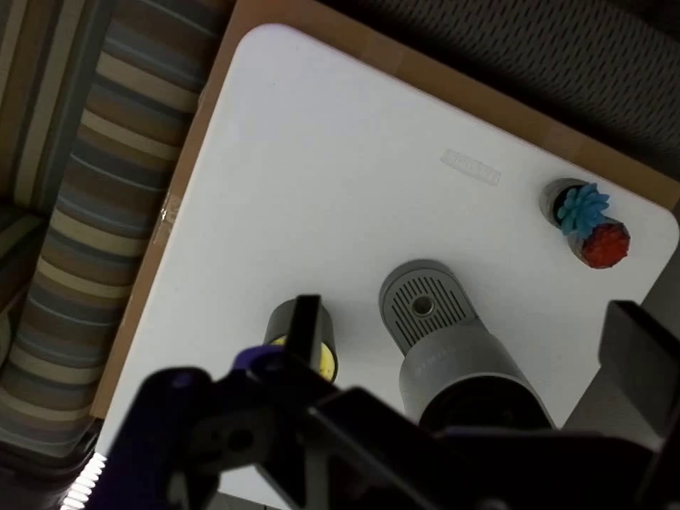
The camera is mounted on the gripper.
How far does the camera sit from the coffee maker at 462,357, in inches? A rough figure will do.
Approximately 16 inches.

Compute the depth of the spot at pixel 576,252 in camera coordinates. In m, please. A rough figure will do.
Approximately 0.62 metres.

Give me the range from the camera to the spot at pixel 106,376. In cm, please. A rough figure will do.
Approximately 74 centimetres.

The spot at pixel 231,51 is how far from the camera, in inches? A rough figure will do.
Approximately 24 inches.

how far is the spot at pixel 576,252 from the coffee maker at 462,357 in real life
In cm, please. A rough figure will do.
Approximately 31 centimetres.

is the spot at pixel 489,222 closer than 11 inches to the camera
No.

